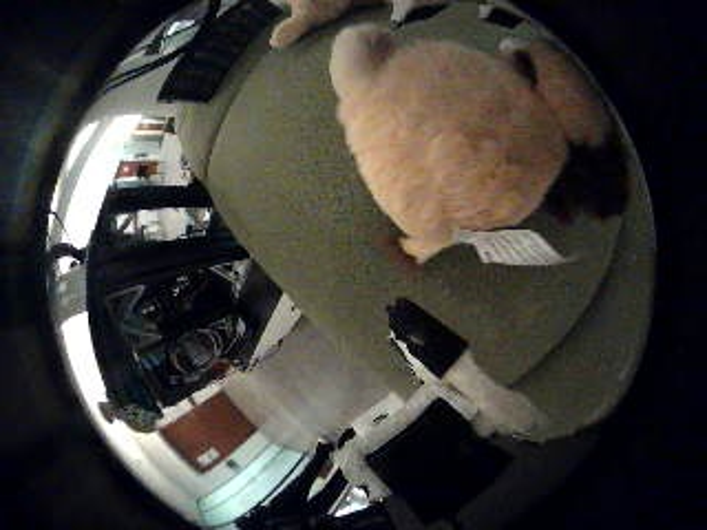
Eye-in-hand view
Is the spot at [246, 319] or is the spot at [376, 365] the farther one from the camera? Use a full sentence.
From the camera's viewpoint, the farther of the spot at [246, 319] and the spot at [376, 365] is the spot at [246, 319].
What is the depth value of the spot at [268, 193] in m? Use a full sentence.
The depth of the spot at [268, 193] is 0.160 meters.
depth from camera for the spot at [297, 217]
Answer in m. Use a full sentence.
The spot at [297, 217] lies at roughly 0.149 meters from the camera.
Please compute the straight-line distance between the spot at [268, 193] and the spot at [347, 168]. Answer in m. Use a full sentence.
The direct distance between the spot at [268, 193] and the spot at [347, 168] works out to 0.097 meters.
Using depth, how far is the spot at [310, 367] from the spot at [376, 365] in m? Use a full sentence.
The vector from the spot at [310, 367] to the spot at [376, 365] has a length of 0.944 meters.
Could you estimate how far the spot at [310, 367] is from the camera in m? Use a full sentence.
Along the camera's viewing axis, the spot at [310, 367] is 0.872 meters out.
